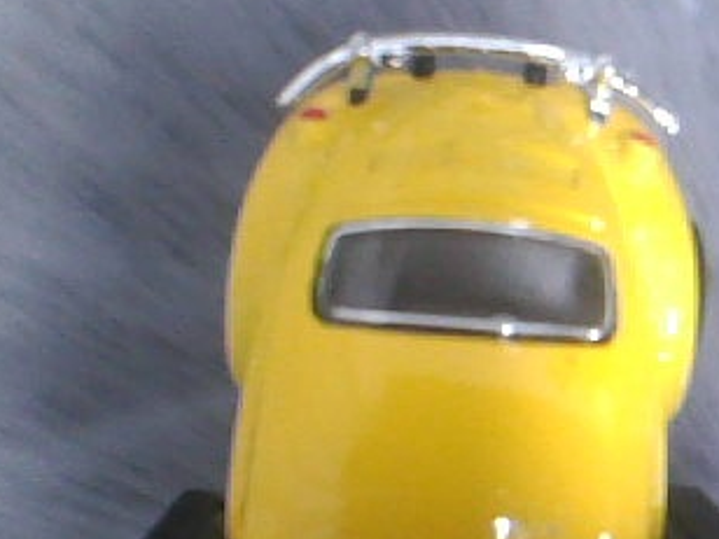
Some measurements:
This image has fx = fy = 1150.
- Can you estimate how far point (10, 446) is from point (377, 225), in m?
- Point (377, 225) and point (10, 446) sit about 0.096 meters from each other.
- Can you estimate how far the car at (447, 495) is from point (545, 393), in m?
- Point (545, 393) and the car at (447, 495) sit about 0.012 meters from each other.
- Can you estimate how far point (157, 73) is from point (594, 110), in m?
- Point (594, 110) and point (157, 73) sit about 0.080 meters from each other.
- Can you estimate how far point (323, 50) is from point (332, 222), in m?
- Point (332, 222) and point (323, 50) sit about 0.068 meters from each other.
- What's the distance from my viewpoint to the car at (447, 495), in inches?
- The depth of the car at (447, 495) is 3.6 inches.
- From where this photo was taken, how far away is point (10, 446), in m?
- The depth of point (10, 446) is 0.174 meters.
